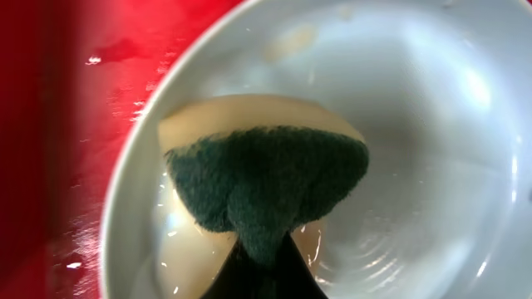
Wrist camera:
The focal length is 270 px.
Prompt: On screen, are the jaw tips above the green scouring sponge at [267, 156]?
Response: No.

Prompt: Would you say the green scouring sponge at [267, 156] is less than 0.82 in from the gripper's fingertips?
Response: No.

